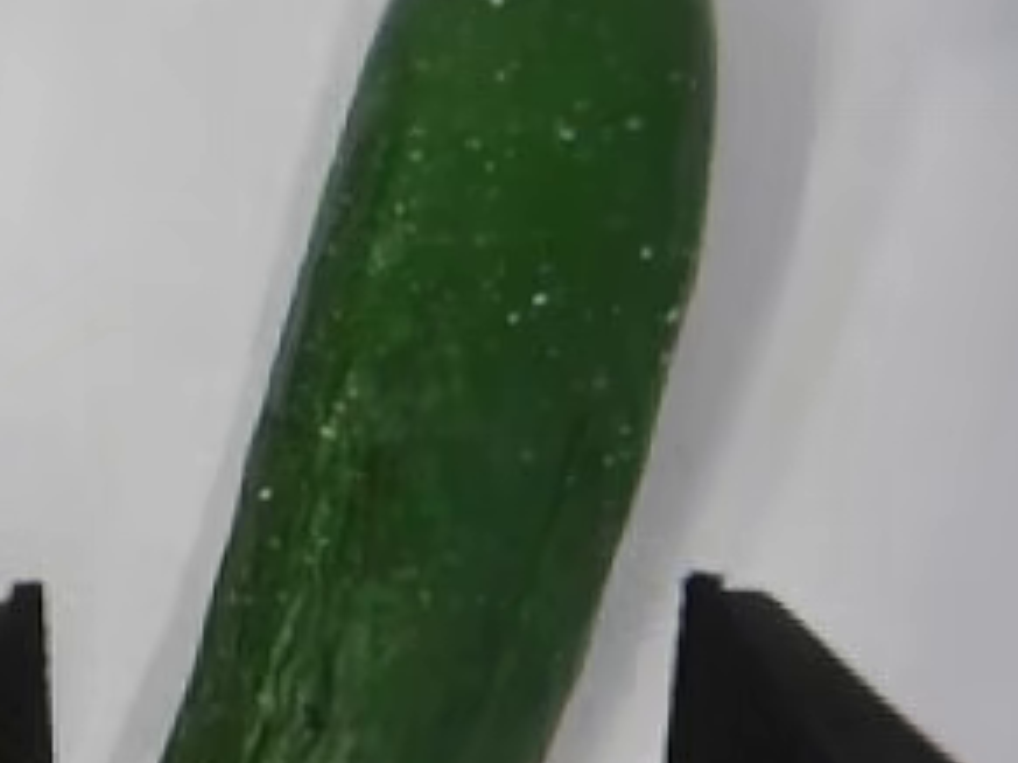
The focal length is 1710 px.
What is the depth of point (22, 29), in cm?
20.6
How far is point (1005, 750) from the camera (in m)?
0.205
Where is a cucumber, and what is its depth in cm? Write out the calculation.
Pixel: (446, 460)
Endpoints: (233, 532), (585, 646)
Apparent size = √((585 − 233)² + (646 − 532)²) = 370 px
Real size ≈ 3.8 cm
Depth = focal length × real size ÷ apparent size = 1710 × 3.8 ÷ 370 = 17.6 cm
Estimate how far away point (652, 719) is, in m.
0.209
